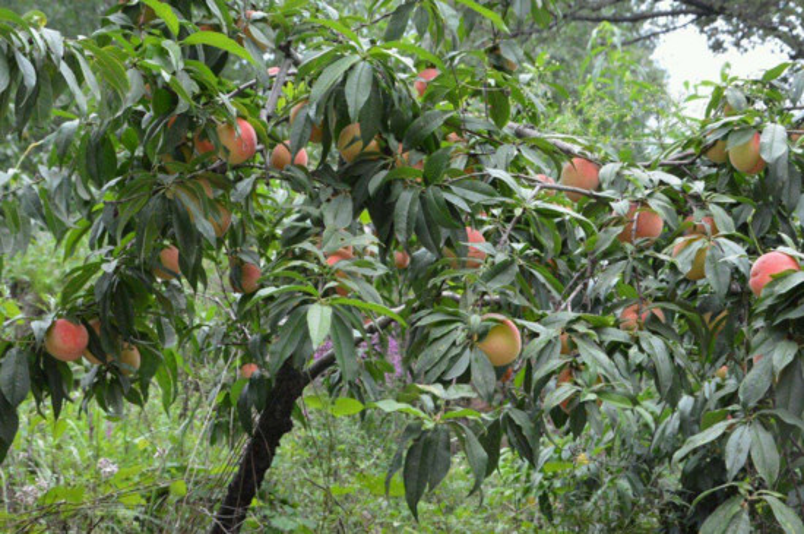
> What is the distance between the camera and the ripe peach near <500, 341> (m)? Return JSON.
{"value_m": 1.93}
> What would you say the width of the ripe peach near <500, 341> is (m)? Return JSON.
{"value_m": 0.07}
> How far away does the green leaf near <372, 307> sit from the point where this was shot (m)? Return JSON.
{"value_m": 1.81}
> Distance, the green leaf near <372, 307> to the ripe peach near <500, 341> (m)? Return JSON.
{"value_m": 0.22}
